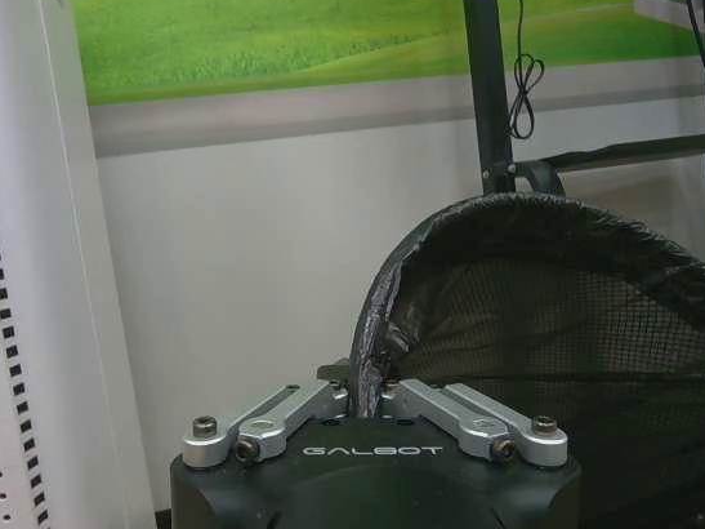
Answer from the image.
- Distance to pixel [157, 231] exceeds distance to pixel [77, 78] by how much in cm?
= 28.8
- Verify: pixel [246, 127] has smaller depth from the camera than pixel [583, 342]. Write 1 for yes and 0 for no.
= 0
- For this image, determine the depth of pixel [672, 403]. Give it in cm.
= 26.8
- What's the distance to pixel [266, 78] from the camera position in cm?
= 87.3
- what is distance of pixel [625, 432] to the camera
Give it in cm.
= 27.1
